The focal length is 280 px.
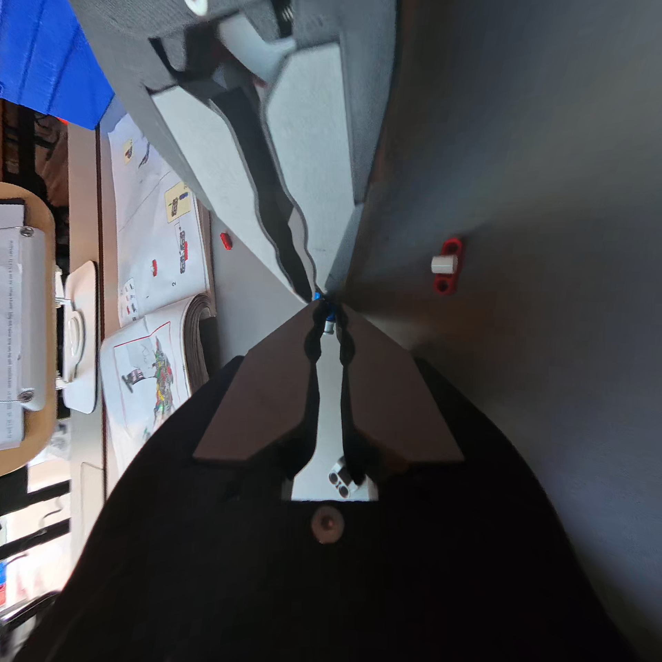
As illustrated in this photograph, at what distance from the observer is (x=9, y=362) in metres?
0.30

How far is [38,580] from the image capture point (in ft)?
11.11

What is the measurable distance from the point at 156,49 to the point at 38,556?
5591mm

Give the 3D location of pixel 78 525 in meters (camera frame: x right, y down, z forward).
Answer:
(-0.392, 0.301, 0.431)

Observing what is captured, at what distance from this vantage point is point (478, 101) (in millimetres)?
116

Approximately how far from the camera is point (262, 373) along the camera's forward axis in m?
0.09

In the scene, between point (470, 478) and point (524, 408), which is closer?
point (470, 478)

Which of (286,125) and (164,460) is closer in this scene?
(164,460)

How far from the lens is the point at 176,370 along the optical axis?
0.22 metres

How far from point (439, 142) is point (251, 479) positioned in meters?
0.15

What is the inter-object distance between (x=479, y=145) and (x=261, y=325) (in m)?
0.15

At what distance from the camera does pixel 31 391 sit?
0.30m

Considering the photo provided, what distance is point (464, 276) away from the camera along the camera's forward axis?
0.388 ft

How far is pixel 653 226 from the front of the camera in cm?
8.7

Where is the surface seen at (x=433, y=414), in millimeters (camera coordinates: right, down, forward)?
(28, 23, 75)

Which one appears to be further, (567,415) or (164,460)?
(567,415)

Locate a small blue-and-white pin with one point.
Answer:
(328,319)

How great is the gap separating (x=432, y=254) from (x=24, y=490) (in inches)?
75.16
